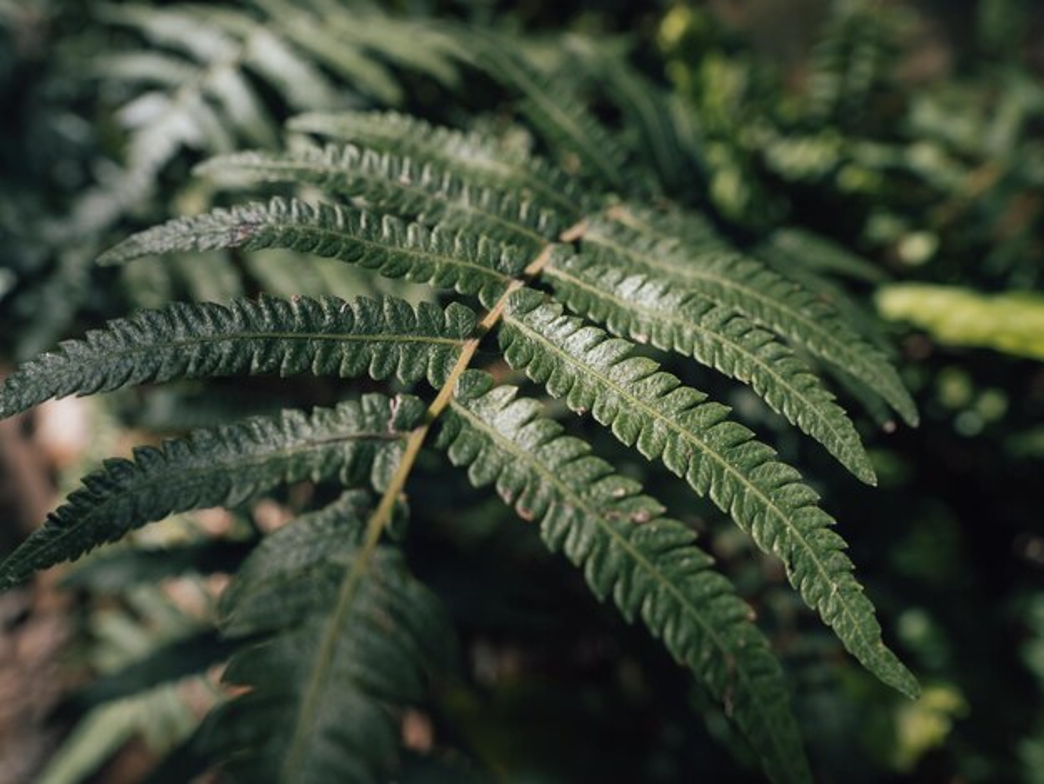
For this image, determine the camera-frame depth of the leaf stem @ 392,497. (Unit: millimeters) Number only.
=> 183
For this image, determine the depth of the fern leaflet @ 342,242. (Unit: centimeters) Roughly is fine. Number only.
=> 21
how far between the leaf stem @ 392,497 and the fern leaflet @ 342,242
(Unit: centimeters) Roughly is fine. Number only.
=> 6
